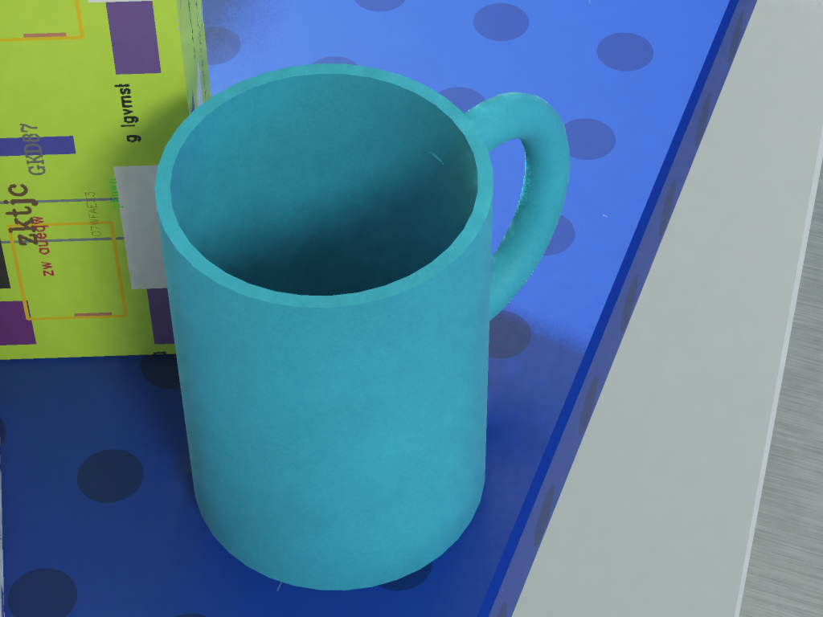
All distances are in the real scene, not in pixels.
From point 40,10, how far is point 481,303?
106 mm

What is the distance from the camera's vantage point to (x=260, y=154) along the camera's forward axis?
1.585 feet

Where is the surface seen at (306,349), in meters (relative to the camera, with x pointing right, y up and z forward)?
(-0.020, -0.008, 0.439)

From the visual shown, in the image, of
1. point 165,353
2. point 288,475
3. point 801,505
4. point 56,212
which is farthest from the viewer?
point 801,505

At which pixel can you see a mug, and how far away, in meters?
[349,382], 0.447 meters

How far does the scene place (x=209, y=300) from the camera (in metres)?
0.441

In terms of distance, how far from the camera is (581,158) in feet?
1.924

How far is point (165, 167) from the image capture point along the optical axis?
1.489 ft

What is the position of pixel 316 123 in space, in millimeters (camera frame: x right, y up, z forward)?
(-20, 39, 482)

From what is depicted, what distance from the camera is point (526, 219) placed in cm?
51.8

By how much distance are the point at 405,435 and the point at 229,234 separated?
63mm

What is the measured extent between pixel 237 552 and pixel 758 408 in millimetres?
541

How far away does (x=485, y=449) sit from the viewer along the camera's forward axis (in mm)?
511

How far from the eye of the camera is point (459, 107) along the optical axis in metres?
0.599

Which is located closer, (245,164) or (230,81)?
(245,164)

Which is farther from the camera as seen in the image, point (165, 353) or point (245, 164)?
point (165, 353)

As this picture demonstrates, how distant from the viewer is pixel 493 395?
0.536 meters

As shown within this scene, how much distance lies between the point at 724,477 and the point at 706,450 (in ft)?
0.063
